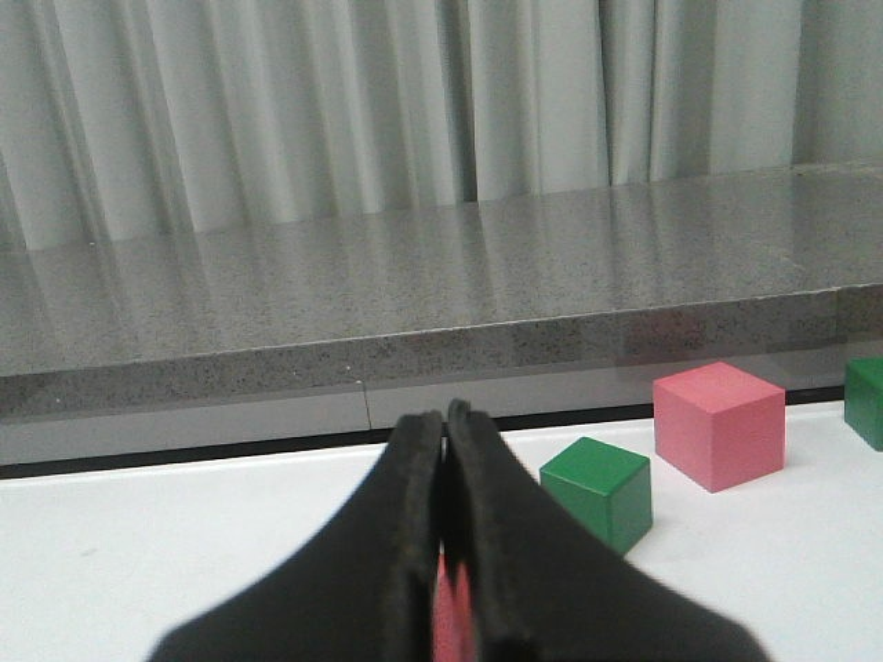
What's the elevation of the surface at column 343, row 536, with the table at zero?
240 mm
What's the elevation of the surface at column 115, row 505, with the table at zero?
0 mm
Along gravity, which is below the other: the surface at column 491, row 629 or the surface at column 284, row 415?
The surface at column 284, row 415
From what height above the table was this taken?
288 mm
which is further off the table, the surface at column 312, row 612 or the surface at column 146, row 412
The surface at column 312, row 612
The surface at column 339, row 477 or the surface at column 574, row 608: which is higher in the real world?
The surface at column 574, row 608
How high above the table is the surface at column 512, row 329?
91 mm
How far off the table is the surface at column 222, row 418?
34 mm
